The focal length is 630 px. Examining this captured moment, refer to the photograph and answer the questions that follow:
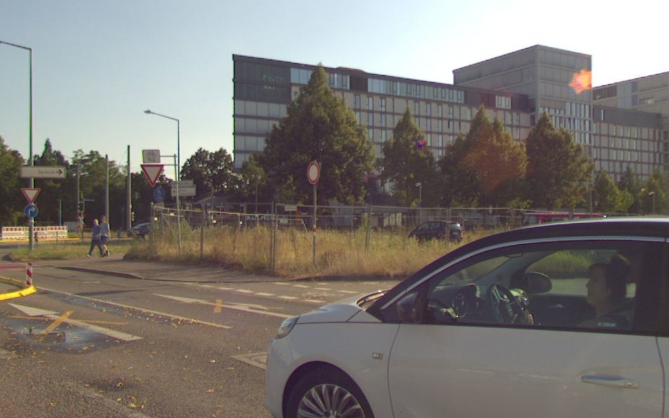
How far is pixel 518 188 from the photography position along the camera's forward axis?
63870 millimetres

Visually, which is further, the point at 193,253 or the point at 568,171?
the point at 568,171

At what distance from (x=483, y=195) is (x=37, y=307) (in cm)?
5638

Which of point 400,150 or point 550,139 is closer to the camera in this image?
point 400,150

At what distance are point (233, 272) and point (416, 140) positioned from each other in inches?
1760

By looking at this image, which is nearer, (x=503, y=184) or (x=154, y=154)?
(x=154, y=154)

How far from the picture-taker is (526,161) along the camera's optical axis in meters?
63.8

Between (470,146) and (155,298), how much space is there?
5540 cm

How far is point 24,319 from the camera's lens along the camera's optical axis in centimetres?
977

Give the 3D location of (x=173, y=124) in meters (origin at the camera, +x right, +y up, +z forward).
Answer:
(-12.86, 6.59, 49.71)

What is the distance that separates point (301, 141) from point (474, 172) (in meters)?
20.5

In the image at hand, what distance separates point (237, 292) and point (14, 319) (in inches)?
213

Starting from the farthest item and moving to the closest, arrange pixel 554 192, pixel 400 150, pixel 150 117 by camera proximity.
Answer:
pixel 554 192
pixel 400 150
pixel 150 117

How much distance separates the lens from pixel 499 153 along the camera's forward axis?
63.8m

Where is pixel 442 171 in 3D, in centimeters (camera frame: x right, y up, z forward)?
(1113, 375, 6624)

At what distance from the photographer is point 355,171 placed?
173 feet

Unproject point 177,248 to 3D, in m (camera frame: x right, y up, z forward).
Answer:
(-5.84, -1.42, 23.27)

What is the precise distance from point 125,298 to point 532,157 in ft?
209

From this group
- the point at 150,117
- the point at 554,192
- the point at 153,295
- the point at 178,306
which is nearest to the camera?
the point at 178,306

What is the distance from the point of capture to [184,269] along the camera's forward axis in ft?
64.8

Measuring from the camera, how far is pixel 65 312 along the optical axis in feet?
35.1

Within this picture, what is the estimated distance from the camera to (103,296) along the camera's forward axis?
13282mm

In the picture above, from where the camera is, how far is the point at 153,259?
72.3 feet
